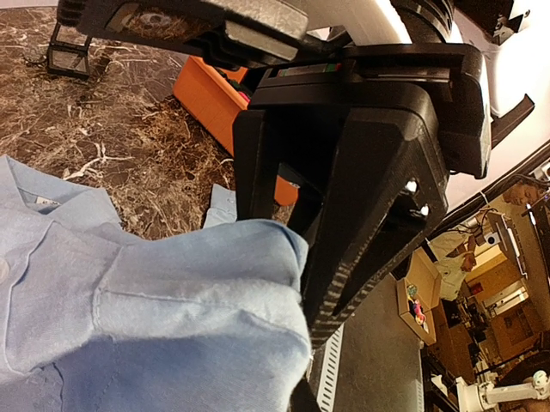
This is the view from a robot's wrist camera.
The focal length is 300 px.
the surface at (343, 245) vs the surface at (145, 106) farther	surface at (145, 106)
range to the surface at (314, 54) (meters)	0.096
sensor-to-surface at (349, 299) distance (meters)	0.102
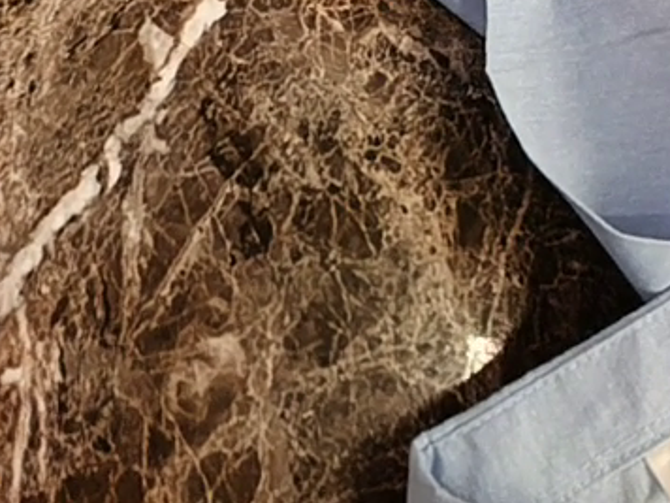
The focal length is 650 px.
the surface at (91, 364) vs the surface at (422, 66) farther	surface at (422, 66)
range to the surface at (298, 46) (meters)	0.161
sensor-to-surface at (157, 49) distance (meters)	0.149
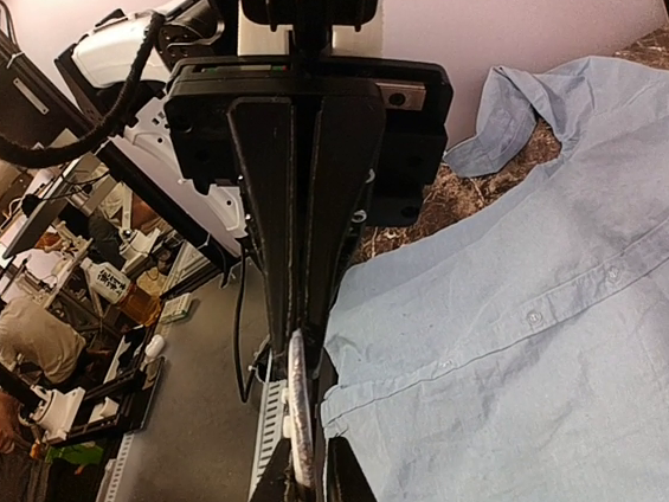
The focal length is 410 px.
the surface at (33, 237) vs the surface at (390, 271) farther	surface at (33, 237)
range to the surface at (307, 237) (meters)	0.107
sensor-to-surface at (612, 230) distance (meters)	0.310
